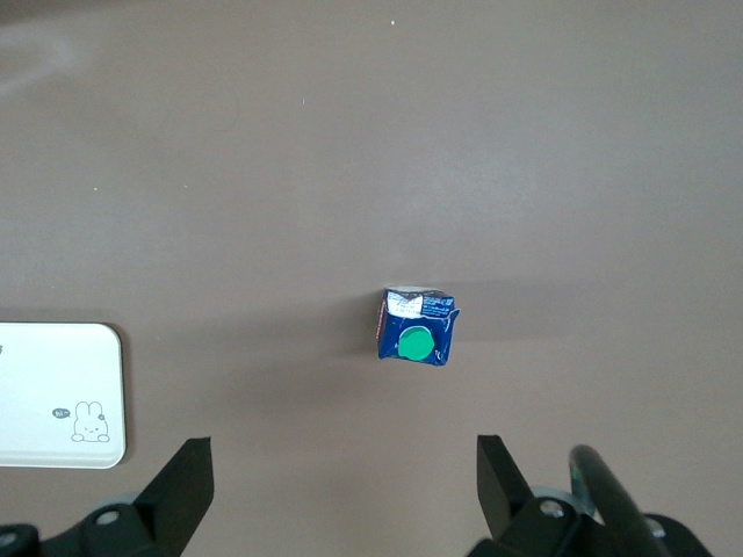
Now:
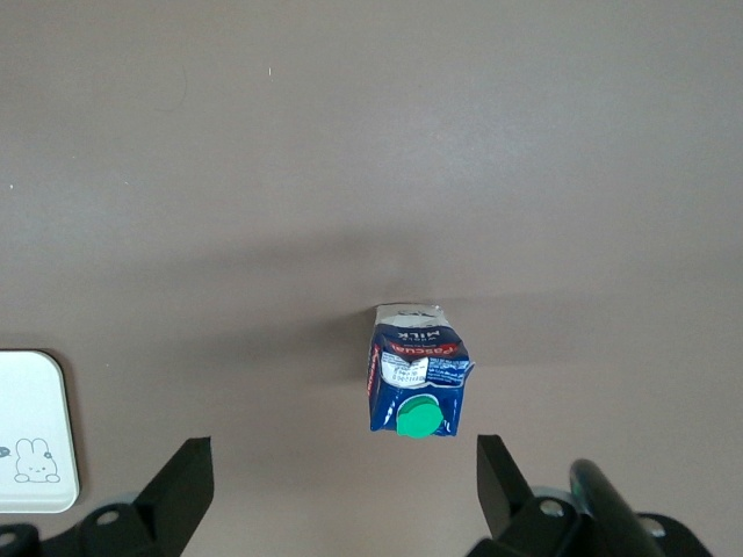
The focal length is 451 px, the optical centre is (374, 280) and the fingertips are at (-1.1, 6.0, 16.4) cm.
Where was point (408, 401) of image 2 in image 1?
[407, 330]
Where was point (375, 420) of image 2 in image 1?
[382, 349]
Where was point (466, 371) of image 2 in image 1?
[452, 310]
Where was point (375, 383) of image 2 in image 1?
[382, 324]
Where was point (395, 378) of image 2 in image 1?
[397, 310]
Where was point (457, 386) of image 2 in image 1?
[445, 318]
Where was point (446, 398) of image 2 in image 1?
[436, 330]
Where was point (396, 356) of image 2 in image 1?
[398, 295]
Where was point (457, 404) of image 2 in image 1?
[446, 338]
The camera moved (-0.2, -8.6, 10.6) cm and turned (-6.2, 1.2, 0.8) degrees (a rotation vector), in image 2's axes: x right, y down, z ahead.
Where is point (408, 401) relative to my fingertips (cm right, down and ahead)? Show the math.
Match in image 1: (407, 330)
Lens distortion: small
Corrected for the turn = (407, 330) rotated by (6.2, -1.2, -0.8) degrees = (398, 281)
Shift in y = 281 − 401 = -120 px
Pixels from centre = 281 − 280 = 1 px
Depth = (focal length × move down − pixels from centre × move ahead) / shift = (451 × (-8.6) − 1 × 10.6) / (-120) = (-3878.6 − 10.6) / (-120) = -3889.2 / (-120) = 32.4 cm
Right of the camera = (x − centre x) × depth / focal length = (408 − 374) × 32.4 / 451 = 2.4 cm
Down from the camera = (y − centre y) × depth / focal length = (401 − 280) × 32.4 / 451 = 8.7 cm
Offset = (right, down, depth) − fingertips = (2.4, 8.7, 32.4) − (-1.1, 6.0, 16.4) = (3.5, 2.7, 16.0) cm
Between the fingers? no
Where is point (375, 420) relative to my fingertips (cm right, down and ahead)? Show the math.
Match in image 1: (382, 349)
Lens distortion: small
Corrected for the turn = (382, 349) rotated by (6.2, -1.2, -0.8) degrees = (373, 300)
Shift in y = 300 − 420 = -120 px
Pixels from centre = 300 − 280 = 20 px
Depth = (focal length × move down − pixels from centre × move ahead) / shift = (451 × (-8.6) − 20 × 10.6) / (-120) = (-3878.6 − 212) / (-120) = -4090.6 / (-120) = 34.1 cm
Right of the camera = (x − centre x) × depth / focal length = (375 − 374) × 34.1 / 451 = 0.1 cm
Down from the camera = (y − centre y) × depth / focal length = (420 − 280) × 34.1 / 451 = 10.6 cm
Offset = (right, down, depth) − fingertips = (0.1, 10.6, 34.1) − (-1.1, 6.0, 16.4) = (1.2, 4.6, 17.7) cm
Between the fingers? no
